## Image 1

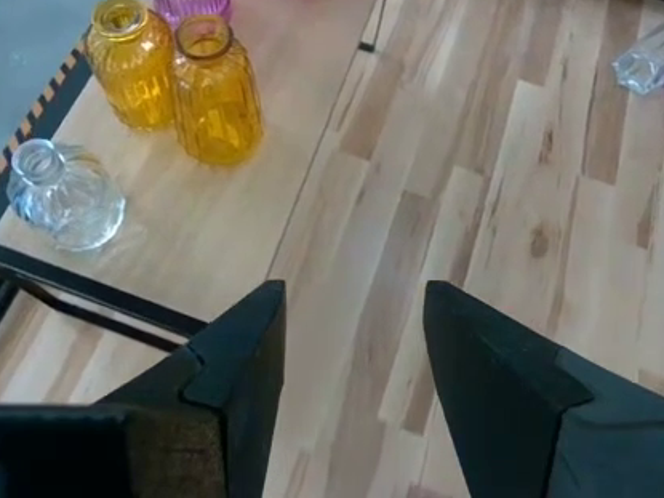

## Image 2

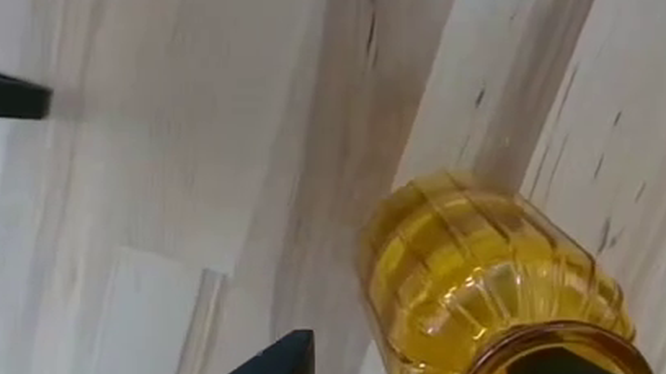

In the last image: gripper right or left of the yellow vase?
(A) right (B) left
B
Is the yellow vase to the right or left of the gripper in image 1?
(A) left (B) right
A
